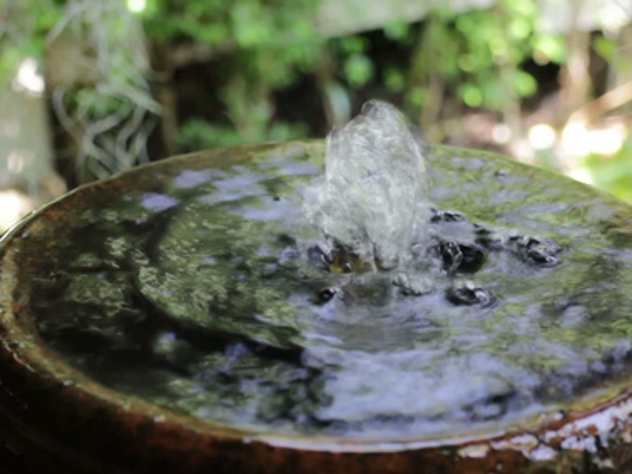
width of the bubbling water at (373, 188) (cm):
6
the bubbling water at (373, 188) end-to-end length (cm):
10
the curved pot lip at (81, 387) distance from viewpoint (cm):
65
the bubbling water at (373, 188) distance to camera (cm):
86
